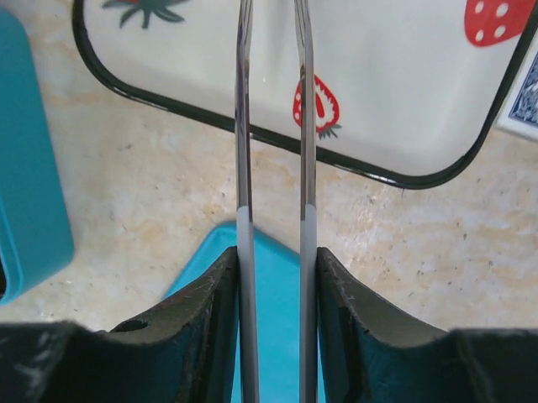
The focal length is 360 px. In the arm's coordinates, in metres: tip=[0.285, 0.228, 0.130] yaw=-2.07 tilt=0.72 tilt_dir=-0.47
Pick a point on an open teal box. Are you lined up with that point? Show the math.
Open teal box: pixel (9, 168)
Spot straight below the gripper: (287, 208)
Gap right in the picture ≈ -0.164 m
Gap up in the picture ≈ 0.030 m
Picture right, in the arm's axes = (cos(yaw), sin(yaw)) = (cos(-2.07), sin(-2.07)) = (-0.479, -0.878)
Picture up, in the arm's axes = (-sin(yaw), cos(yaw)) = (0.878, -0.479)
Move = gap right × picture right + gap up × picture up = -0.164 × (-0.479, -0.878) + 0.030 × (0.878, -0.479) = (0.105, 0.130) m
New position = tip + move = (0.285, 0.228) + (0.105, 0.130) = (0.390, 0.358) m
Length of the move = √(0.105² + 0.130²) = 0.167 m
Lined up (within 0.02 m)? 0.167 ≥ 0.02, so no
